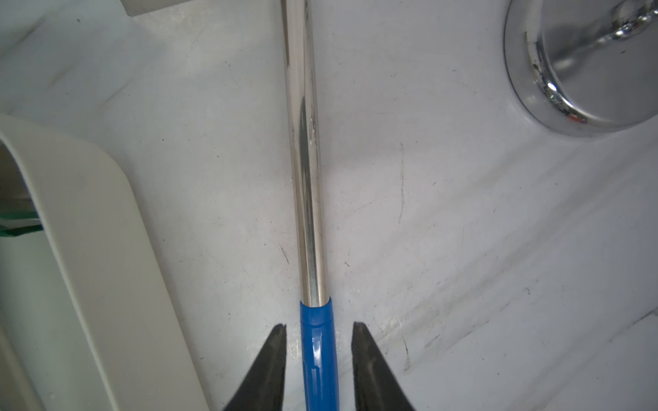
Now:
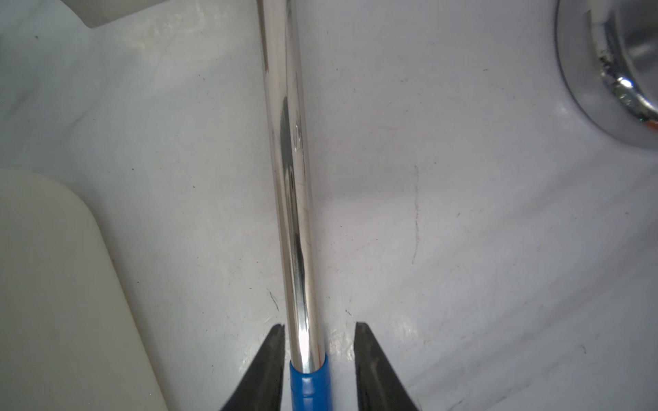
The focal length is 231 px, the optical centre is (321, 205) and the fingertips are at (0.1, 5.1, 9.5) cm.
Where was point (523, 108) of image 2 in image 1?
[481, 101]
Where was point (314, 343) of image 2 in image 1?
[320, 285]
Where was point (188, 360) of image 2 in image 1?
[207, 309]
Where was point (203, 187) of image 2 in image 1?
[226, 157]
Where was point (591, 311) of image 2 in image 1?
[532, 261]
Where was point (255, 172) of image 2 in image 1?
[271, 145]
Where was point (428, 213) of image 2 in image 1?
[411, 181]
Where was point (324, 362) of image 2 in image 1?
[328, 301]
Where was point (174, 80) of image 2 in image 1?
[203, 65]
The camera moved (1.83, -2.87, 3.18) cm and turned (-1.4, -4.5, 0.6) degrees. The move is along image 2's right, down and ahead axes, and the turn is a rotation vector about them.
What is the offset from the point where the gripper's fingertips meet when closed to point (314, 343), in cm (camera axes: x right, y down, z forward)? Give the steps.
Match in image 1: (320, 285)
Lens distortion: small
Corrected for the turn = (320, 285) rotated by (1.4, 4.5, -0.6) degrees = (339, 279)
Shift in y = 279 − 343 = -64 px
Pixels from centre = 279 − 205 = 74 px
Depth = (focal length × move down − pixels from centre × move ahead) ÷ shift = (231 × (-2.87) − 74 × 3.18) ÷ (-64) = (-662.97 − 235.32) ÷ (-64) = -898.29 ÷ (-64) = 14.0 cm
Right of the camera ≈ -0.4 cm
Down from the camera ≈ 7.8 cm
From the fingertips = (right, down, depth) − fingertips = (-0.4, 7.8, 14.0) − (0.1, 5.1, 9.5) = (-0.5, 2.7, 4.5) cm
Would the fingertips close on that exact spot? no
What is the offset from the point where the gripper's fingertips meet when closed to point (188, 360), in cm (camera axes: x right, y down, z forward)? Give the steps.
Match in image 1: (207, 309)
Lens distortion: small
Corrected for the turn = (207, 309) rotated by (1.4, 4.5, -0.6) degrees = (231, 300)
Shift in y = 300 − 360 = -60 px
Pixels from centre = 300 − 205 = 95 px
Depth = (focal length × move down − pixels from centre × move ahead) ÷ shift = (231 × (-2.87) − 95 × 3.18) ÷ (-60) = (-662.97 − 302.1) ÷ (-60) = -965.07 ÷ (-60) = 16.1 cm
Right of the camera ≈ -9.3 cm
Down from the camera ≈ 10.1 cm
From the fingertips = (right, down, depth) − fingertips = (-9.3, 10.1, 16.1) − (0.1, 5.1, 9.5) = (-9.4, 5.0, 6.6) cm
Would the fingertips close on that exact spot? no
